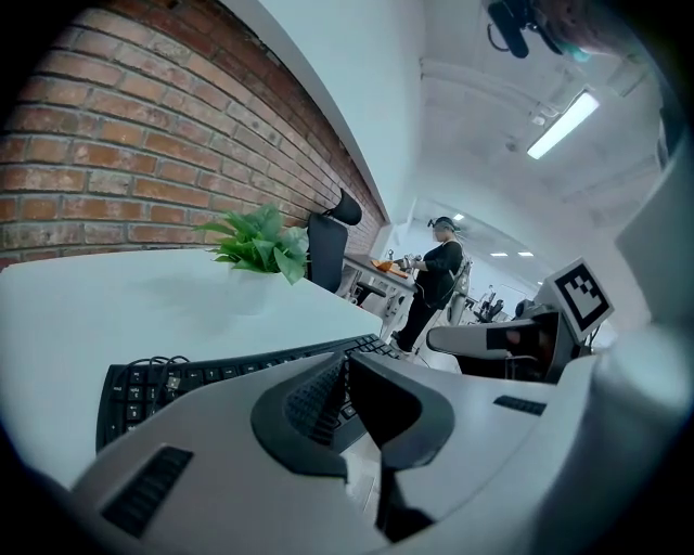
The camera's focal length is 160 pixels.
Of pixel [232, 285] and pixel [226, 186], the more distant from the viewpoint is pixel [226, 186].
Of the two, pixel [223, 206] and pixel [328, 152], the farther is pixel [328, 152].
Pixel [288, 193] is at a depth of sixty-nine centimetres.
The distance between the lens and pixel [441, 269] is one hundred forty-one centimetres.
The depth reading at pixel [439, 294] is one hundred forty-seven centimetres.
